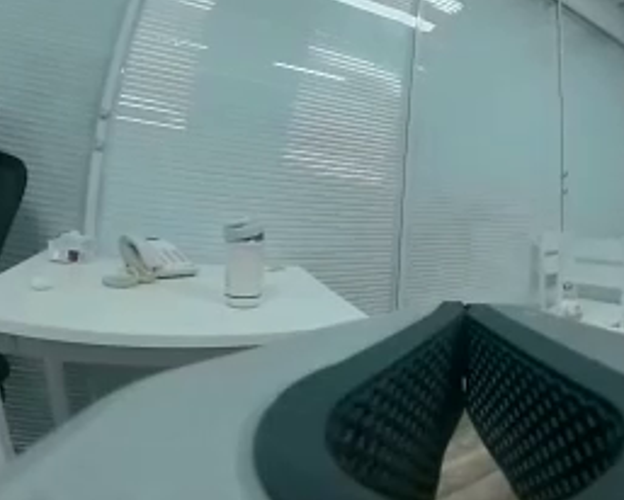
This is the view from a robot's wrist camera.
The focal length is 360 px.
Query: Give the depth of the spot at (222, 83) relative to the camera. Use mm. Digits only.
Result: 1241
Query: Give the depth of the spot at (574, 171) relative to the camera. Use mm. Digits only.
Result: 1826
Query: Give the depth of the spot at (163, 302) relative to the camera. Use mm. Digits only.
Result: 886
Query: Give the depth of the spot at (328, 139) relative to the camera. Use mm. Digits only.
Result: 1379
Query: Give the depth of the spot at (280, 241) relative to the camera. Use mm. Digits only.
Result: 1405
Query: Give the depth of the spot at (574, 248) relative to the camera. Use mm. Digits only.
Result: 1606
